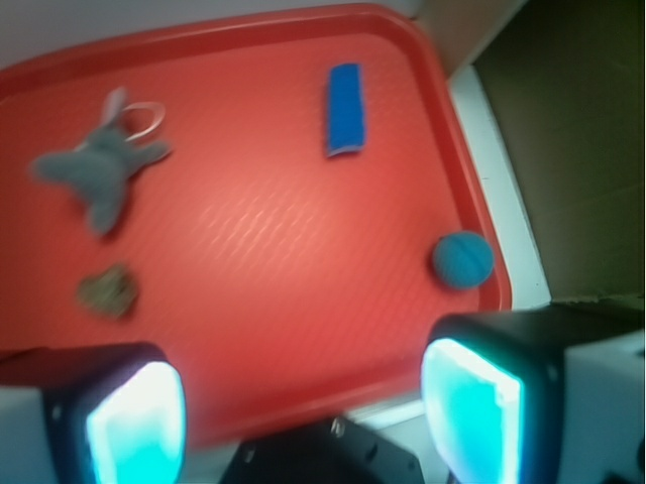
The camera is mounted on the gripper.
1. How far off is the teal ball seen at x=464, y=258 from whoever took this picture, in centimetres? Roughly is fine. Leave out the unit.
23
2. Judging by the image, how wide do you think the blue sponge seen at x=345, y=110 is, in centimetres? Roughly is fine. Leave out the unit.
3
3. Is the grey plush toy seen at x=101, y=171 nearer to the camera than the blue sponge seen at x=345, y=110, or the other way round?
grey plush toy
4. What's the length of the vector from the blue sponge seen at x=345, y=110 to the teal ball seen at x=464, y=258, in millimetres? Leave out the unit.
137
